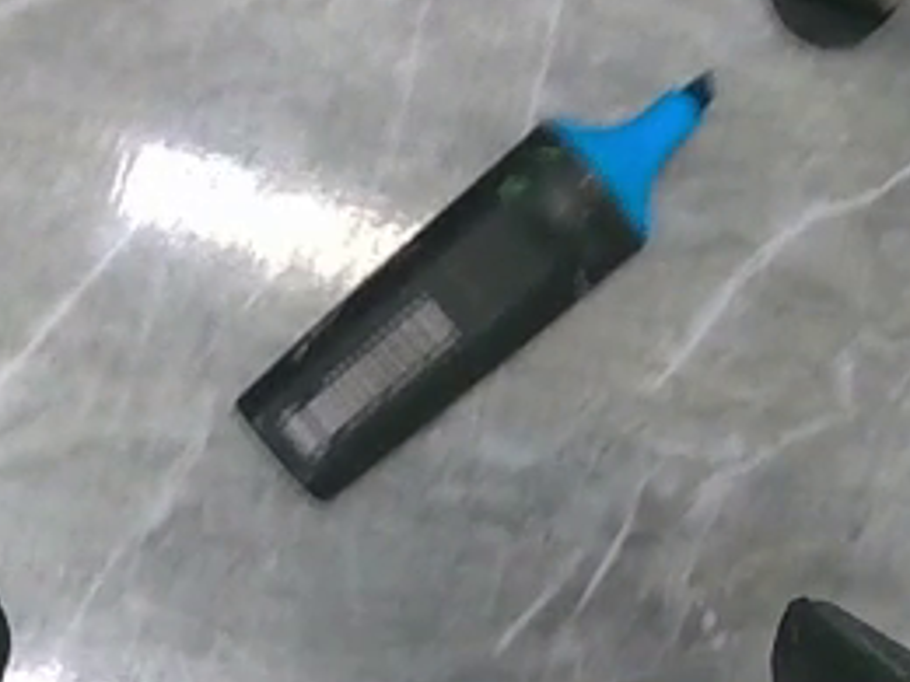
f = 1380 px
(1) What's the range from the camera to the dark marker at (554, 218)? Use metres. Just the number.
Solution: 0.232
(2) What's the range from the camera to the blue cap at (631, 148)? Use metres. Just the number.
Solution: 0.234
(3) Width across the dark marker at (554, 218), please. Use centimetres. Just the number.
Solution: 2.6
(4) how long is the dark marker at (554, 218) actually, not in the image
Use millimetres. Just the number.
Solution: 100
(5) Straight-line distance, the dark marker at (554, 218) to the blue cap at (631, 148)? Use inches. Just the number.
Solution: 0.7
